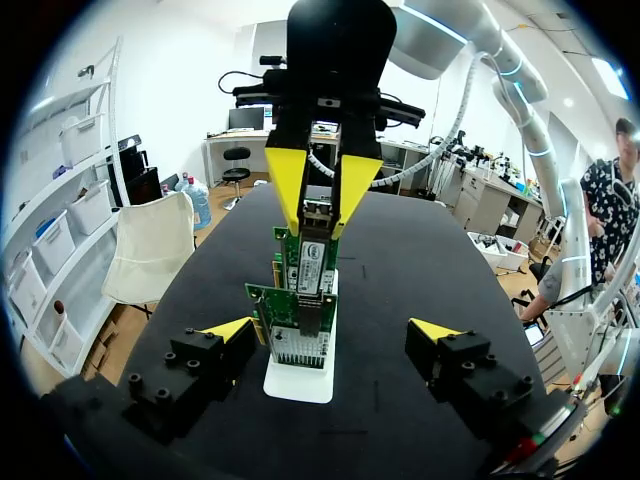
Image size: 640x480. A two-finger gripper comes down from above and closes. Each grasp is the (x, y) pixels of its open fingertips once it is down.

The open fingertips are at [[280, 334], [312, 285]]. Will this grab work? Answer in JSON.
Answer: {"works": true}

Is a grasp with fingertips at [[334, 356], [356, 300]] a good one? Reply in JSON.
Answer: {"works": false, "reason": "misses"}

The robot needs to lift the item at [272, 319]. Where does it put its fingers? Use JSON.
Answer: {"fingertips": [[235, 302], [347, 306]]}

